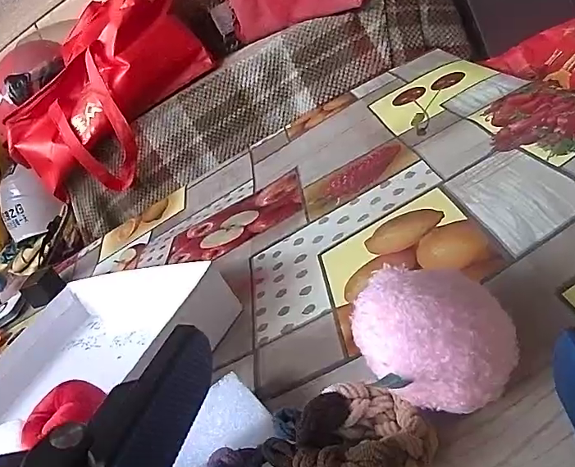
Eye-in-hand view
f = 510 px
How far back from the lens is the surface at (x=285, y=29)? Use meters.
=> 0.735 meters
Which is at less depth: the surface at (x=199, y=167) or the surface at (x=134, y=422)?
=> the surface at (x=134, y=422)
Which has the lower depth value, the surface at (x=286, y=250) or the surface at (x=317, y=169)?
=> the surface at (x=286, y=250)
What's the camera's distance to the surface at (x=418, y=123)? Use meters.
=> 0.463 meters
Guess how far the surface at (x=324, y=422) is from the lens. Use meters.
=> 0.180 meters
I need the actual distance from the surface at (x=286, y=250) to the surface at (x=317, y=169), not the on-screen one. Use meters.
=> 0.140 meters
